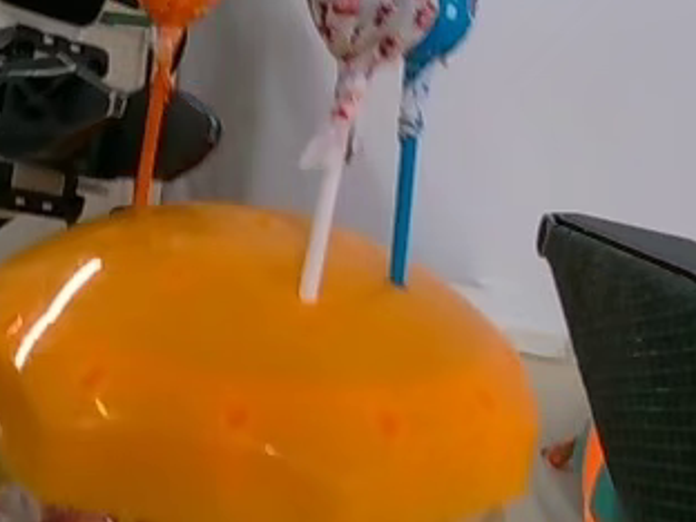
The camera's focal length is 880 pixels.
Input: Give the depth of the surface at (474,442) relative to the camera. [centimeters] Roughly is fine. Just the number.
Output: 19
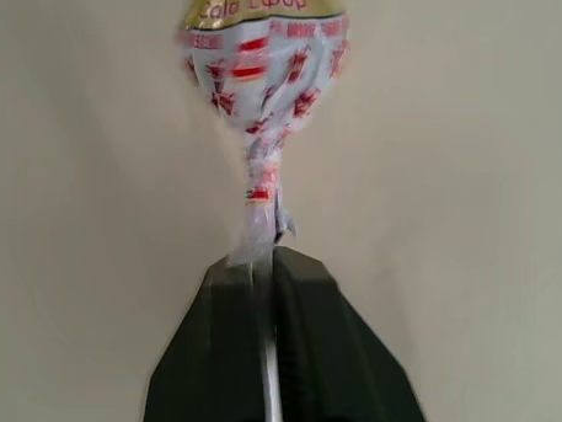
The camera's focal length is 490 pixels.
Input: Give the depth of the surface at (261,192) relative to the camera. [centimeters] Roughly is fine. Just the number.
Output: 10
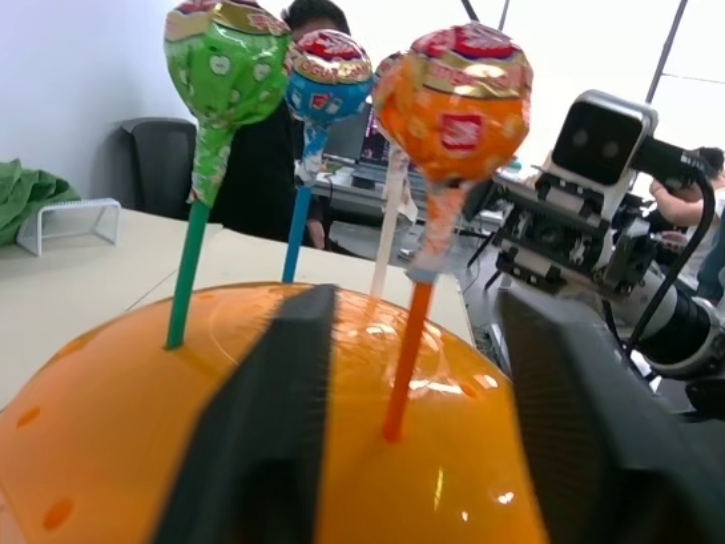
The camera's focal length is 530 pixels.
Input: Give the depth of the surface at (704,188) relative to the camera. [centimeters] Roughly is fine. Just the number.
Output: 26
